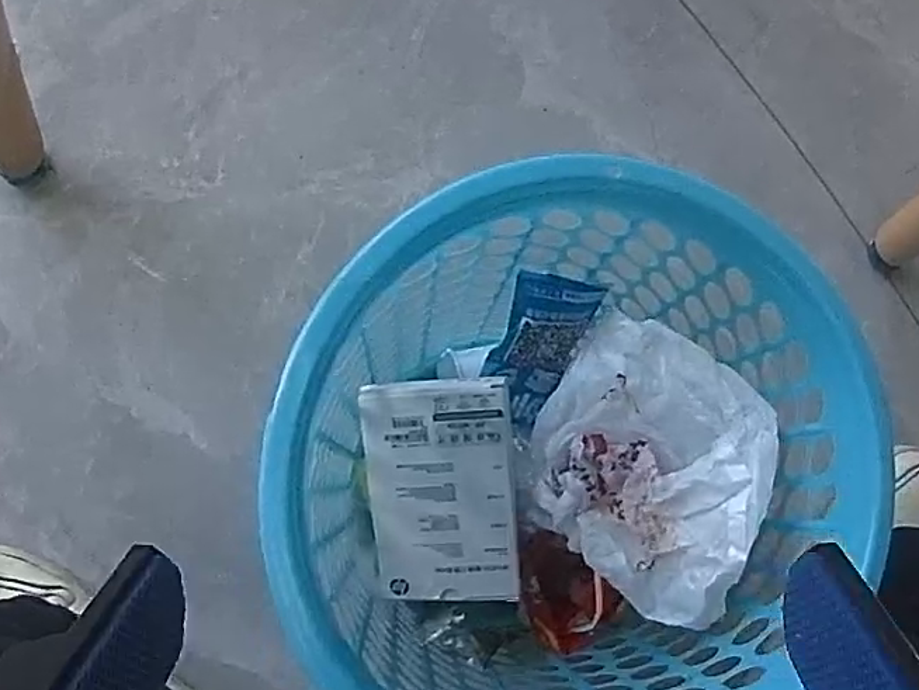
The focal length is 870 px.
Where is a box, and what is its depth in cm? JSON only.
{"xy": [440, 443], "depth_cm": 43.4}
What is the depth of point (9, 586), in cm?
45.2
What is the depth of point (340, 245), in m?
0.584
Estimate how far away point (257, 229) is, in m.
0.576
